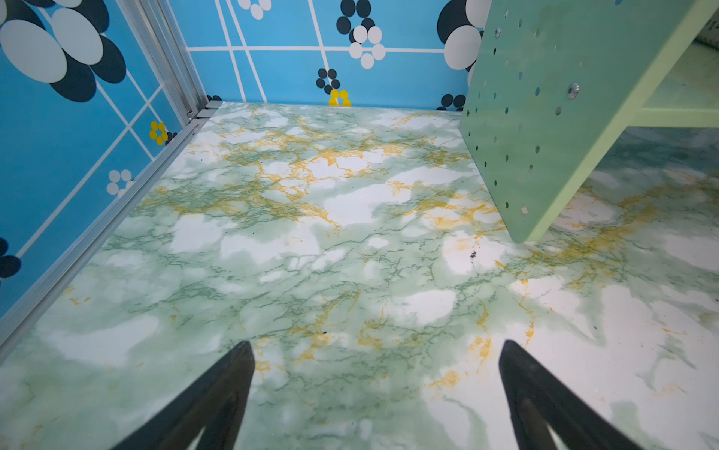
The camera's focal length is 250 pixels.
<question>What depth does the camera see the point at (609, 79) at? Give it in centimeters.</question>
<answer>14.2 centimeters.</answer>
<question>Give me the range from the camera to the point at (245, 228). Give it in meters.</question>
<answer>0.231 meters.</answer>
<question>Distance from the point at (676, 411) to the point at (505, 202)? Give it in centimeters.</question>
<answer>16.5 centimeters.</answer>
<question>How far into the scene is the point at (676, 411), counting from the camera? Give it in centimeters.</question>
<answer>15.4 centimeters.</answer>
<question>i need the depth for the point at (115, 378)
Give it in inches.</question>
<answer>6.0 inches.</answer>
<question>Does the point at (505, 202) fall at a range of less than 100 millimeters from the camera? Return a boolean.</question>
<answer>False</answer>
